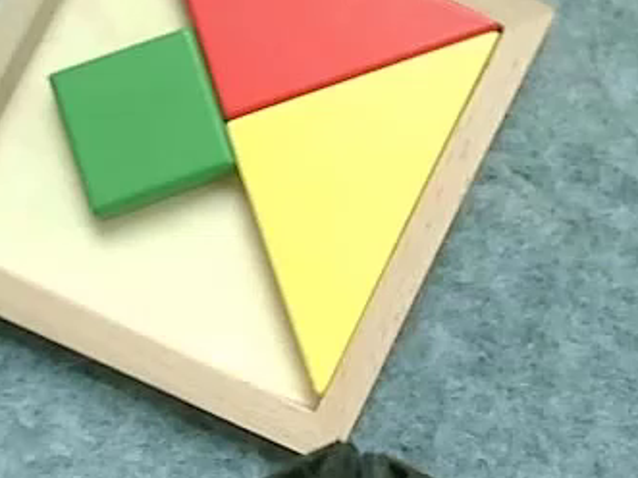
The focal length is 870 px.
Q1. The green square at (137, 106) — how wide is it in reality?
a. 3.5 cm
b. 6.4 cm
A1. a. 3.5 cm

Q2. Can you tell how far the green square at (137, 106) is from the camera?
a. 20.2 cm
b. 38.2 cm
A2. a. 20.2 cm

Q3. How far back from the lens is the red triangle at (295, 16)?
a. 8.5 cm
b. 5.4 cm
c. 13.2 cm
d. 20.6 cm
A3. d. 20.6 cm

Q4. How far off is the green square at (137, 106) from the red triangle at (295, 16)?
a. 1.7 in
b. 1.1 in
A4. a. 1.7 in

